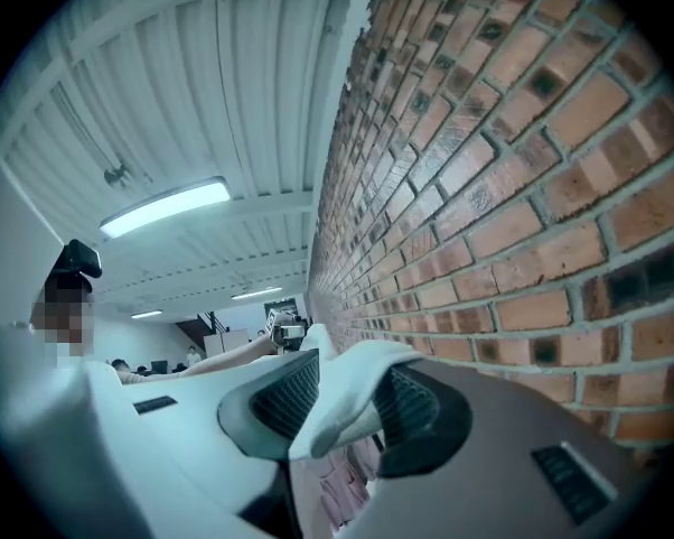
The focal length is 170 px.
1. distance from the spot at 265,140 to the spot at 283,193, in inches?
Around 23.9 in
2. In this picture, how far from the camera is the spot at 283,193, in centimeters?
Around 158.7 cm
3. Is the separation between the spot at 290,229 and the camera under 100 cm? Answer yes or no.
No
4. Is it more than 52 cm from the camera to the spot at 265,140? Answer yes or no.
Yes
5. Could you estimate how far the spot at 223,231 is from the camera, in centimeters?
Around 178.8 cm
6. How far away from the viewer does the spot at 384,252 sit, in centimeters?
Around 50.3 cm
